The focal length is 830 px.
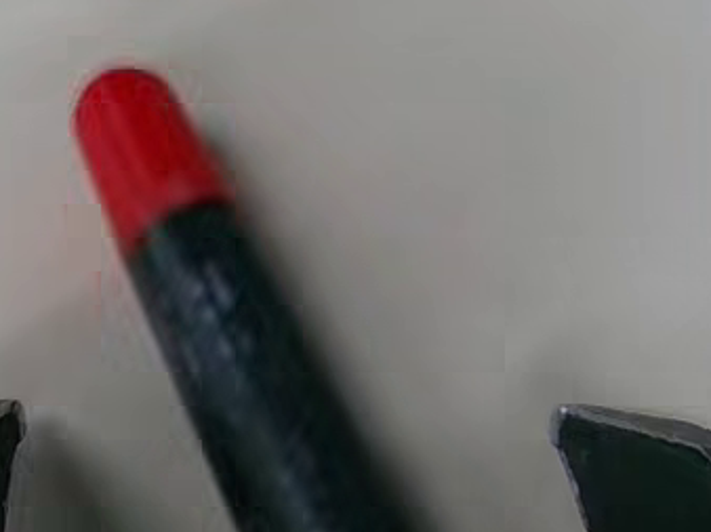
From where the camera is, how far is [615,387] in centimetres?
11.7

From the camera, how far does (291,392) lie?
0.10m

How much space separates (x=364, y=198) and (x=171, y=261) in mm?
36

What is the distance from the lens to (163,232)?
0.362ft

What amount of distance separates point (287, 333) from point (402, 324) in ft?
0.07

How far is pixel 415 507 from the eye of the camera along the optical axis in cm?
10.6

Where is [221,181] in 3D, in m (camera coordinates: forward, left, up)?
(0.121, 0.019, 0.012)

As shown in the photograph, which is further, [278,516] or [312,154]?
[312,154]

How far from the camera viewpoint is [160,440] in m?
0.11

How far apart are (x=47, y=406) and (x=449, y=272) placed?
0.06 meters

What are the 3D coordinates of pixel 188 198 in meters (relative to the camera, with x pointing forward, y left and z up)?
(0.113, 0.023, 0.009)

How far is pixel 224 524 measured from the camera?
102 millimetres

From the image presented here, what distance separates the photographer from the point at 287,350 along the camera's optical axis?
10.5 centimetres

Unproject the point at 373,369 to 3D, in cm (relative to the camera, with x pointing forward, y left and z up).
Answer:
(11.7, -0.2, -1.4)

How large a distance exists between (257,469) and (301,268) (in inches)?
1.47

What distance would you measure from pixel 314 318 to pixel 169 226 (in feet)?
0.08

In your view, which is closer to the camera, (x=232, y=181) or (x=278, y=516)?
(x=278, y=516)

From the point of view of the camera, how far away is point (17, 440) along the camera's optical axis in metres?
0.10

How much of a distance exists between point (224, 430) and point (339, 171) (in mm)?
52

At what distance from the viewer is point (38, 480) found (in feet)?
0.34
